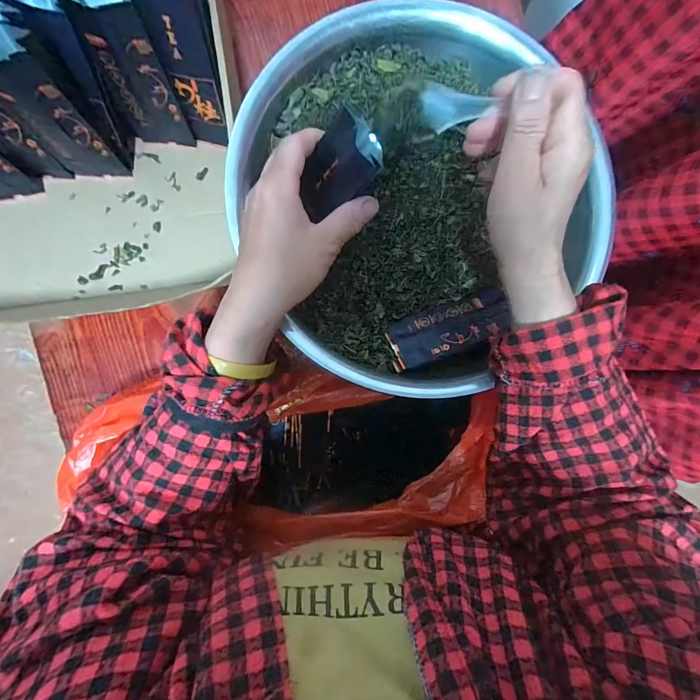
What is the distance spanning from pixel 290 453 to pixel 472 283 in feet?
0.86

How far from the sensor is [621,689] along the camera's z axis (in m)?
0.16

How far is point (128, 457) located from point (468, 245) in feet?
1.14

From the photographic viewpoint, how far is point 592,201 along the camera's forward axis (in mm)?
328

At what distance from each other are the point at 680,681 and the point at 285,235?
33.0cm

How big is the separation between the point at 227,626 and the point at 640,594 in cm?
24.7

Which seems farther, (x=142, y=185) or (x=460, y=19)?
(x=142, y=185)

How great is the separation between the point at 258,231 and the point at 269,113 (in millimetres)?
144

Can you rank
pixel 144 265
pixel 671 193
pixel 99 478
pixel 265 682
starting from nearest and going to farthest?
pixel 265 682
pixel 99 478
pixel 671 193
pixel 144 265

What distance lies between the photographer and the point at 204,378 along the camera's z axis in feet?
0.85

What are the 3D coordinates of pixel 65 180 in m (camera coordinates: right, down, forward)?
(-0.288, -0.170, 0.394)

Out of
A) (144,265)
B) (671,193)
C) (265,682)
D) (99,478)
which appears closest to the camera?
(265,682)

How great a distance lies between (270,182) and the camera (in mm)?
249

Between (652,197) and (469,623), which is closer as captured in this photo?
(469,623)

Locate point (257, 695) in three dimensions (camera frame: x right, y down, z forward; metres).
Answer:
(-0.047, 0.179, 0.179)

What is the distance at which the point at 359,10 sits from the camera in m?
0.32

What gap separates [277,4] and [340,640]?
1.966 feet

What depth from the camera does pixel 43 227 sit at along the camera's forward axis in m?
0.40

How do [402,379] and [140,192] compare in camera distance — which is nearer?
[402,379]

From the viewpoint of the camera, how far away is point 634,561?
0.709 feet

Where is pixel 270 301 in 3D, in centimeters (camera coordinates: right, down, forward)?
(-5.5, -3.3, 25.8)

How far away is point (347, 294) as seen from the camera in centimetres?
36.2

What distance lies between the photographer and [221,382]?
26.1 cm
